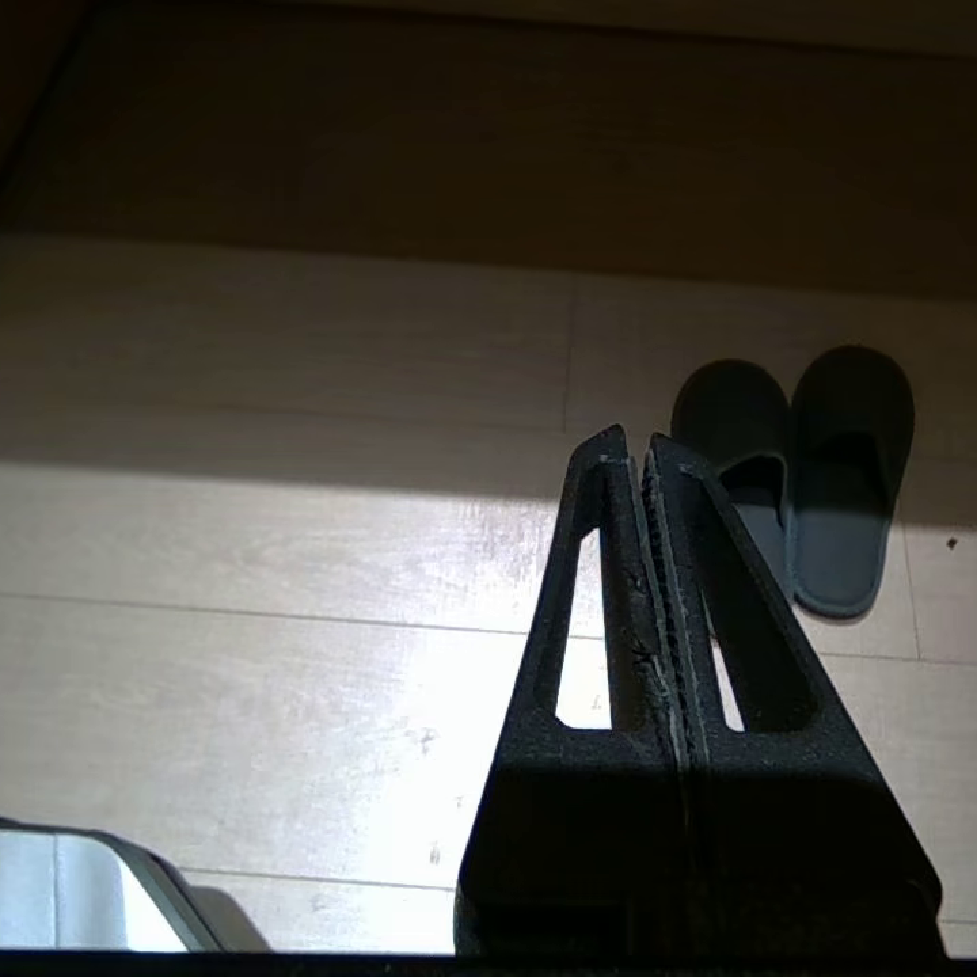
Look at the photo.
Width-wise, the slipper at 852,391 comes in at 4 inches.
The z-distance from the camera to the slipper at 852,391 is 31 inches.
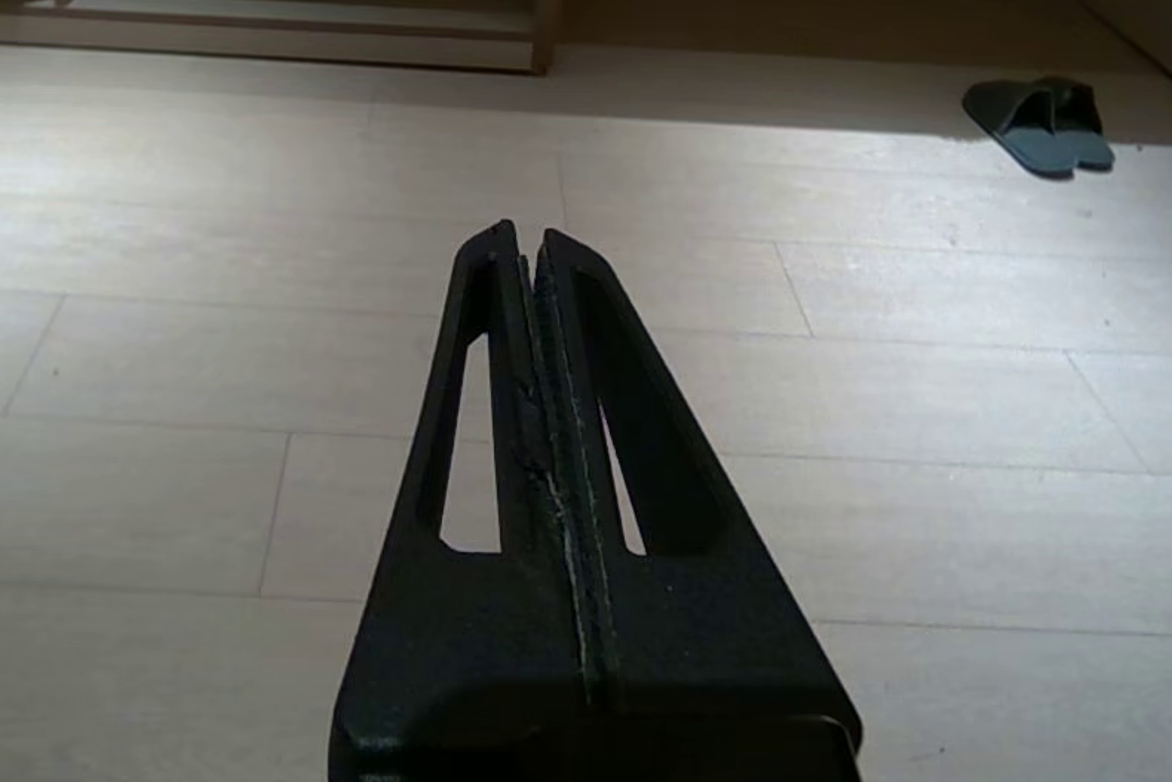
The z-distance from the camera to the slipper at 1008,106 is 61 inches.
